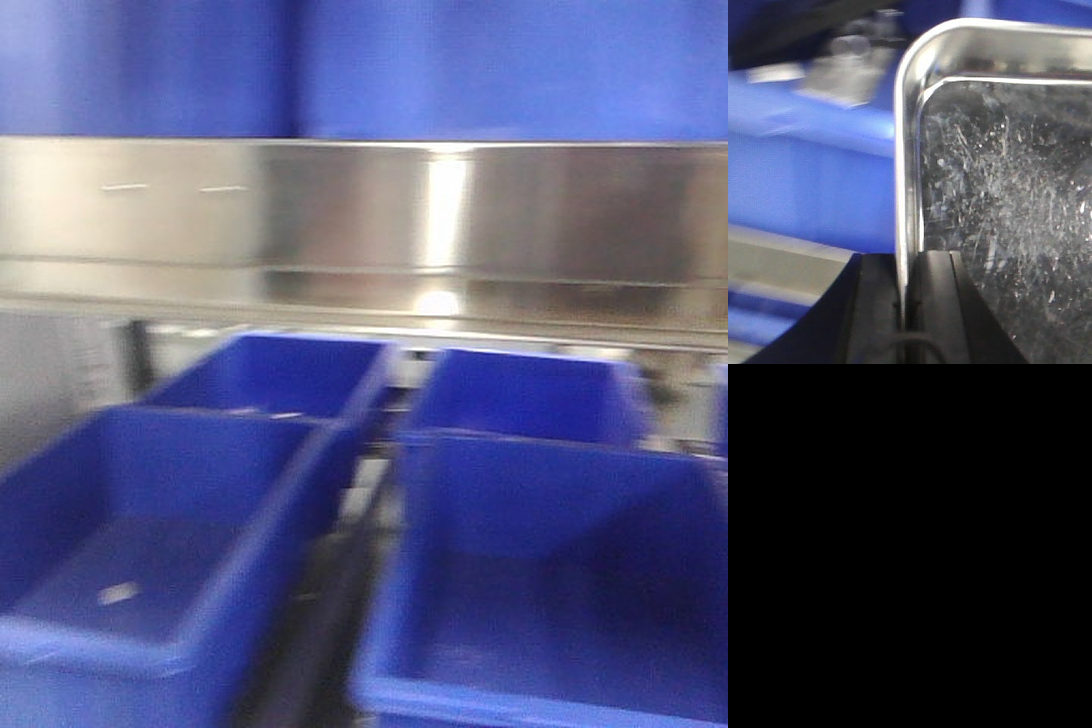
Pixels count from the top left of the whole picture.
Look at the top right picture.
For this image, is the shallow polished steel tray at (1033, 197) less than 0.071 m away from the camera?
Nope.
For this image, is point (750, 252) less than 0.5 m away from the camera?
Yep.
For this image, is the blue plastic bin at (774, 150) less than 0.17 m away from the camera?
Nope.
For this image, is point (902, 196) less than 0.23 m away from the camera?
Yep.
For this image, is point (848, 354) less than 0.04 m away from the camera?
Nope.
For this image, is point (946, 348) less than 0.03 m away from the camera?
Nope.
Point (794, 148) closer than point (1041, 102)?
Nope.
